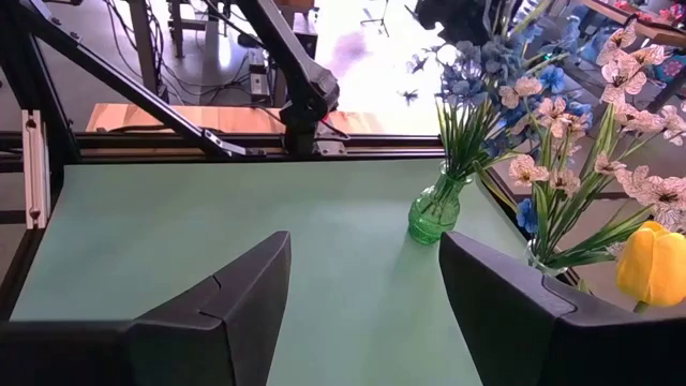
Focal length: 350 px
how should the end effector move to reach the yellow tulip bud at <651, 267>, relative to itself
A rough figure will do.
right 152 millimeters / down 46 millimeters / forward 60 millimeters

